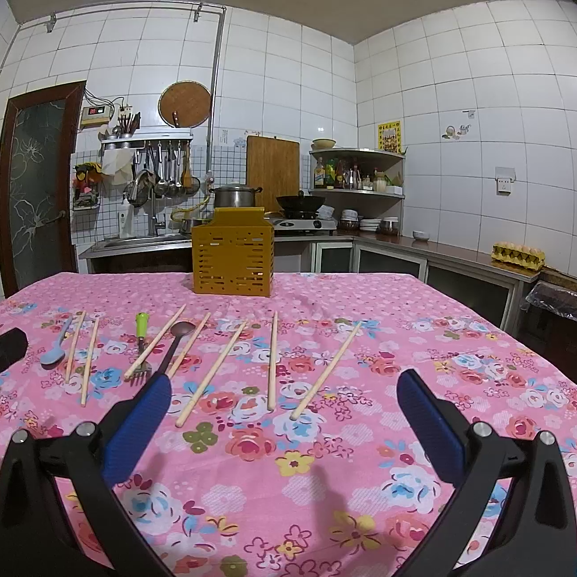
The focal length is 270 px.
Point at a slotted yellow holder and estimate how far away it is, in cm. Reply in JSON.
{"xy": [233, 249], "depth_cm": 49.0}
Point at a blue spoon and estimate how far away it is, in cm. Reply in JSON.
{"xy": [56, 353], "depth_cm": 24.9}
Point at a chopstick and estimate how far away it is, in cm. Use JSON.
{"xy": [337, 357], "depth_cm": 29.4}
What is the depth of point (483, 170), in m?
1.25
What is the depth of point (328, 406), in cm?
22.1
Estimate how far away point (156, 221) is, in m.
1.46
